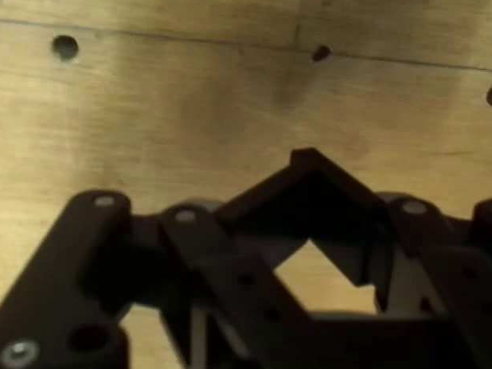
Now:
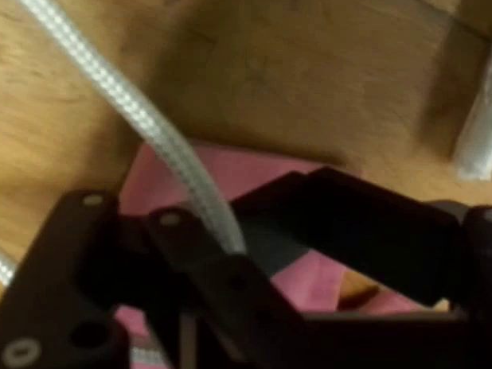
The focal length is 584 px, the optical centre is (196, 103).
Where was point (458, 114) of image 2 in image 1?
out of view
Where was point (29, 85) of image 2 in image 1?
hidden
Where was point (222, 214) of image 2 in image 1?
on the gripper
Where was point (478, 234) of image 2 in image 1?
on the gripper
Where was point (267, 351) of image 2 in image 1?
on the gripper
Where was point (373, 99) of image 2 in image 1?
out of view
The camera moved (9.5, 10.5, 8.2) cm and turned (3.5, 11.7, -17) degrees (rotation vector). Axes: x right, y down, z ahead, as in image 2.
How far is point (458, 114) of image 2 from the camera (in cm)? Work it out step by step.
In image 1: out of view, so can't triangulate
Depth ≈ 19.3 cm
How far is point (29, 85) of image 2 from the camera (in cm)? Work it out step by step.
In image 1: hidden, so can't triangulate
Depth ≈ 17.0 cm
